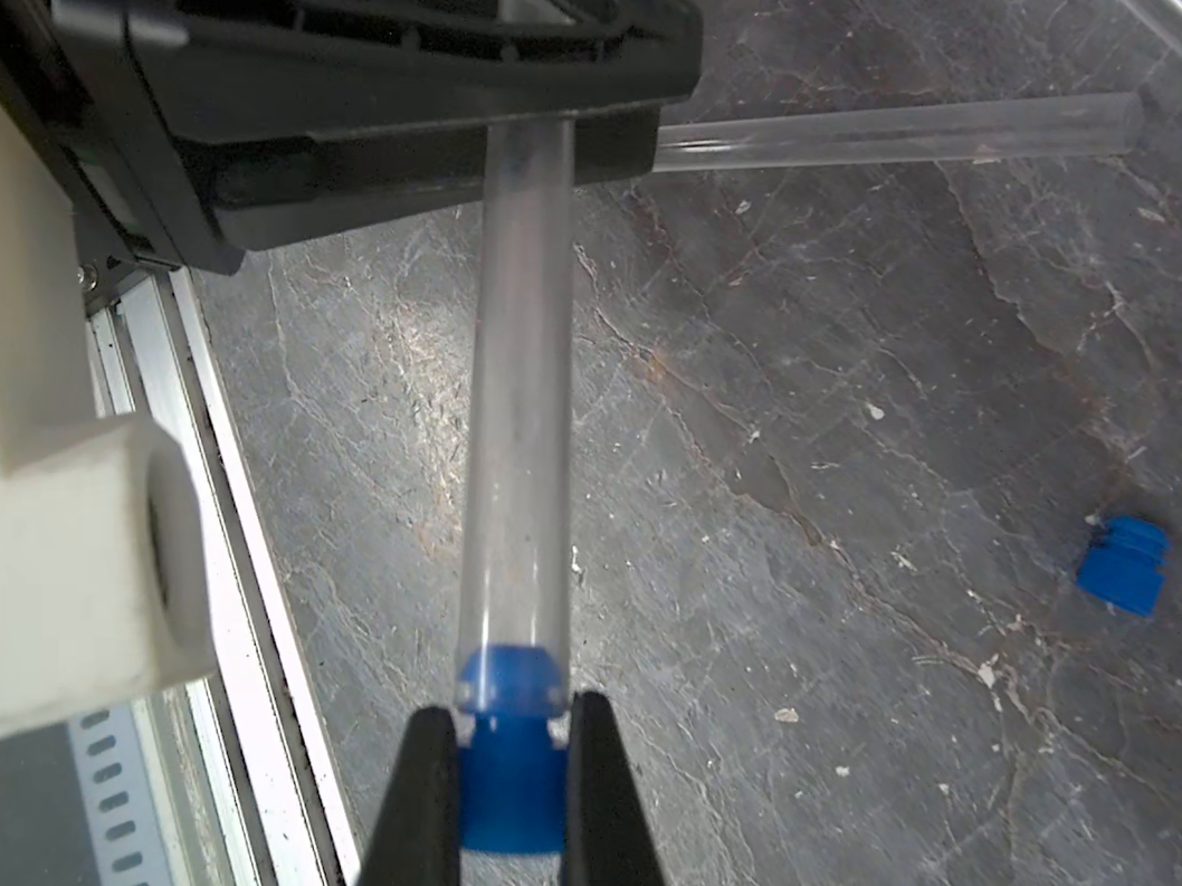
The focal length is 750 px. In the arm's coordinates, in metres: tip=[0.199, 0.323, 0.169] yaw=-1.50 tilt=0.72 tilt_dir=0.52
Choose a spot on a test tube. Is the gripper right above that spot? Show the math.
Test tube: pixel (510, 656)
Spot straight below the gripper: (494, 768)
Offset right in the image ≈ 0.004 m
Offset up in the image ≈ 0.013 m
Image right, in the arm's axes = (cos(yaw), sin(yaw)) = (cos(-1.50), sin(-1.50)) = (0.071, -0.997)
Image up, in the arm's axes = (-sin(yaw), cos(yaw)) = (0.997, 0.071)
Move = offset right · image right + offset up · image up = 0.004 · (0.071, -0.997) + 0.013 · (0.997, 0.071) = (0.013, -0.003) m
Goal = tip + move = (0.199, 0.323) + (0.013, -0.003) = (0.212, 0.320) m
Length of the move = √(0.013² + (-0.003)²) = 0.013 m
Lined up (within 0.02 m)? 0.013 < 0.02, so yes
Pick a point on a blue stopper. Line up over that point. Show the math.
Blue stopper: pixel (1121, 572)
Spot straight below the gripper: (494, 768)
Offset right in the image ≈ 0.115 m
Offset up in the image ≈ 0.013 m
Image right, in the arm's axes = (cos(yaw), sin(yaw)) = (cos(-1.50), sin(-1.50)) = (0.071, -0.997)
Image up, in the arm's axes = (-sin(yaw), cos(yaw)) = (0.997, 0.071)
Move = offset right · image right + offset up · image up = 0.115 · (0.071, -0.997) + 0.013 · (0.997, 0.071) = (0.021, -0.114) m
Goal = tip + move = (0.199, 0.323) + (0.021, -0.114) = (0.220, 0.209) m
Length of the move = √(0.021² + (-0.114)²) = 0.116 m
Lined up already (within 0.02 m)? 0.116 ≥ 0.02, so no
